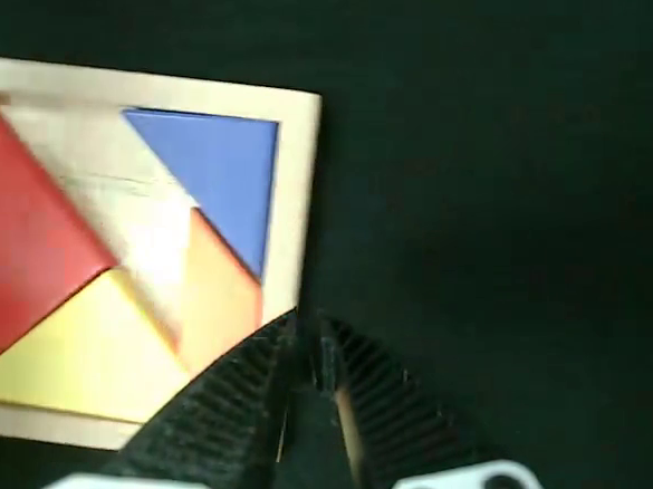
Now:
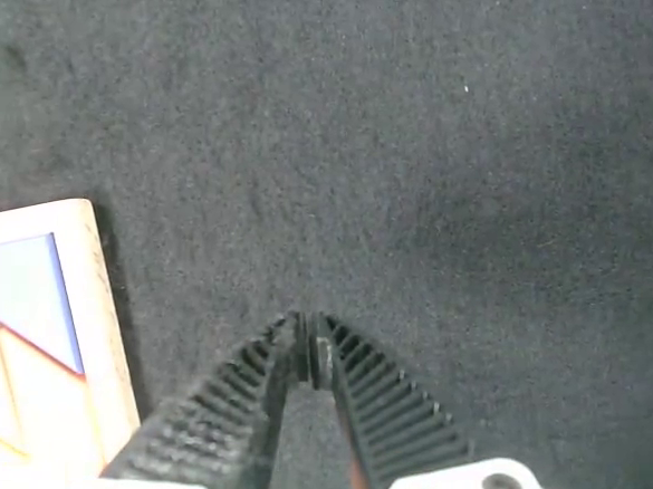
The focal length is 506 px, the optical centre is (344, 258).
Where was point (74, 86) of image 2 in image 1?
out of view
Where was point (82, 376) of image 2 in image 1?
[253, 279]
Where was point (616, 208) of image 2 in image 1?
out of view
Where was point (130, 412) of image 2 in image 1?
hidden
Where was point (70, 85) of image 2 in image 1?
out of view
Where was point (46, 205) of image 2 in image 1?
[267, 91]
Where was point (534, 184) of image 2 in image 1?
out of view
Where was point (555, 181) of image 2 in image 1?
out of view
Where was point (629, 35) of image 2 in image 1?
out of view
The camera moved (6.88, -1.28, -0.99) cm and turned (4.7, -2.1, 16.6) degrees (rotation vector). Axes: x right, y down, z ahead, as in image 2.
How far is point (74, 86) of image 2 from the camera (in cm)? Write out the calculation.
Same point in image 1: out of view, so can't triangulate
Depth by eye ≈ 17.1 cm
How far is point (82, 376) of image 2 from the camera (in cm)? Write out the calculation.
Same point in image 1: (253, 279)
Lens distortion: small
With the camera's turn undone = (253, 279) rotated by (-4.7, 2.1, -16.6) degrees = (287, 343)
Parallax in x = 287 − 82 = 205 px
Pixels from centre = 287 − 344 = -57 px
Depth = (focal length × move right − pixels from centre × move ahead) / parallax = (506 × 6.88 − (-57) × (-0.99)) / 205 = (3481.28 − 56.43) / 205 = 3424.85 / 205 = 16.7 cm
